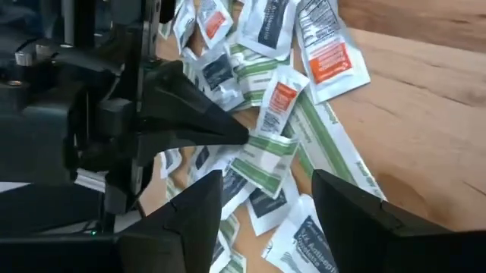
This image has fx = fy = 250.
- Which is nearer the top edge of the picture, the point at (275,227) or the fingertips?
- The fingertips are closer to the top edge than the point at (275,227).
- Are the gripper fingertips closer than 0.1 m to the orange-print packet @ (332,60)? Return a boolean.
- True
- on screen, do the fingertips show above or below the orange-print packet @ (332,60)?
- In the picture, the fingertips are below the orange-print packet @ (332,60).
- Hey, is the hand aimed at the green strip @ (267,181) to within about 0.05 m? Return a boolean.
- True
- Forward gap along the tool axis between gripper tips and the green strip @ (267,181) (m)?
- The green strip @ (267,181): 0.047 m.
